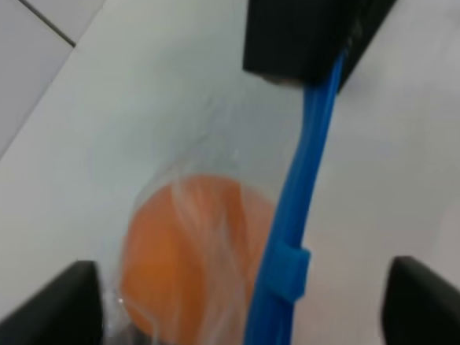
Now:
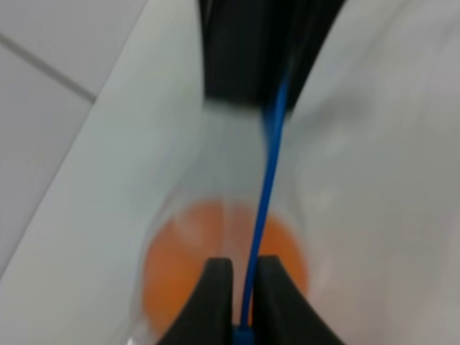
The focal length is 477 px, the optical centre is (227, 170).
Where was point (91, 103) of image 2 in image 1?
[72, 47]
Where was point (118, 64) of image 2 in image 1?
[103, 9]
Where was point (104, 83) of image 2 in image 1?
[88, 28]
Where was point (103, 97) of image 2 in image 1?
[84, 44]
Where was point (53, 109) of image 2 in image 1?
[30, 51]
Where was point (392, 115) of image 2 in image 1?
[396, 96]
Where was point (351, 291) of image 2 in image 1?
[337, 271]
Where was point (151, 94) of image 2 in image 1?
[138, 46]
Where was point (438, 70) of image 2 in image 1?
[448, 55]
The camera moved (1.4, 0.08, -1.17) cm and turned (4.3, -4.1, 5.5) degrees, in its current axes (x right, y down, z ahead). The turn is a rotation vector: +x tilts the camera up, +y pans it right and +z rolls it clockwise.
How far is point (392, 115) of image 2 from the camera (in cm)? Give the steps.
Match in image 1: (396, 96)
Lens distortion: small
Without the rotation = (396, 96) rotated by (-4.3, 4.1, -5.5) degrees = (427, 113)
Disparity in x = 427 - 392 = 35 px
Pixels from centre = 427 - 227 = 200 px
Depth = (focal length * move right - pixels from centre * move ahead) / disparity = (477 * 1.4 - 200 * (-1.17)) / 35 = (667.8 - (-234)) / 35 = 901.8 / 35 = 25.8 cm
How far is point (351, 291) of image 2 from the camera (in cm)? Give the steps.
Match in image 1: (337, 271)
Lens distortion: small
Without the rotation = (337, 271) rotated by (-4.3, 4.1, -5.5) degrees = (387, 298)
Disparity in x = 387 - 351 = 36 px
Pixels from centre = 387 - 227 = 160 px
Depth = (focal length * move right - pixels from centre * move ahead) / disparity = (477 * 1.4 - 160 * (-1.17)) / 36 = (667.8 - (-187.2)) / 36 = 855 / 36 = 23.8 cm
